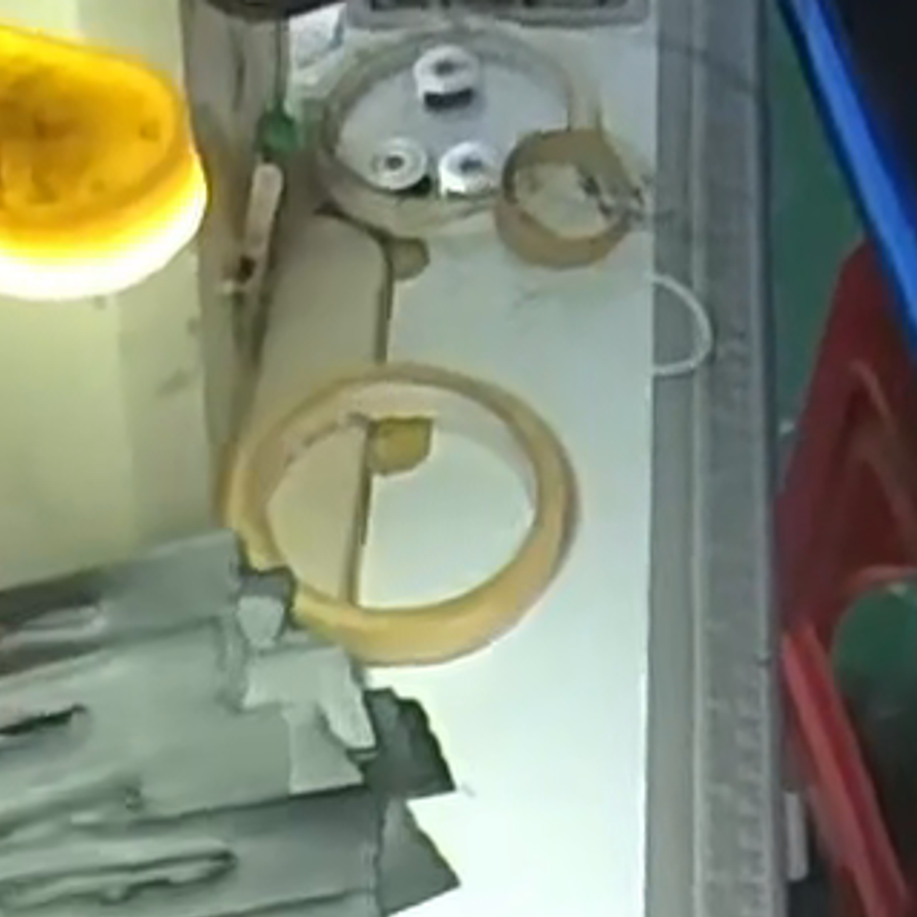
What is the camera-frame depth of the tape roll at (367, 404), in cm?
56.0
